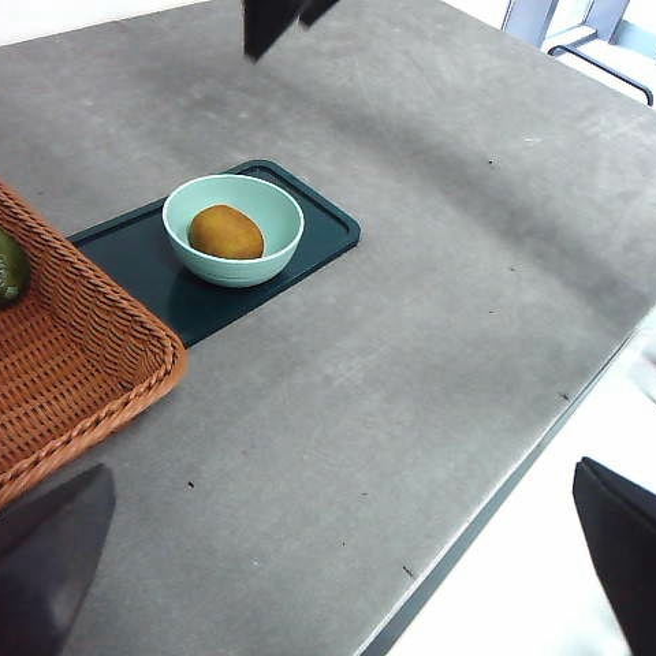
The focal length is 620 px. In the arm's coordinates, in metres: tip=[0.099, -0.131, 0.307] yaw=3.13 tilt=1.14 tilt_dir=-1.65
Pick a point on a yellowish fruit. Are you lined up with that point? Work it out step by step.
Yellowish fruit: pixel (226, 231)
Going straight down, the gripper lands: below the picture
Offset right in the picture ≈ -0.075 m
Offset up in the picture ≈ 0.371 m
Picture right, in the arm's axes = (cos(yaw), sin(yaw)) = (cos(3.13), sin(3.13)) = (-1.000, 0.012)
Picture up, in the arm's axes = (-sin(yaw), cos(yaw)) = (-0.012, -1.000)
Move = offset right · picture right + offset up · picture up = -0.075 · (-1.000, 0.012) + 0.371 · (-0.012, -1.000) = (0.071, -0.372) m
New position = tip + move = (0.099, -0.131) + (0.071, -0.372) = (0.170, -0.503) m
Distance to move = √(0.071² + (-0.372)²) = 0.379 m
Lined up (within 0.02 m)? 0.379 ≥ 0.02, so no
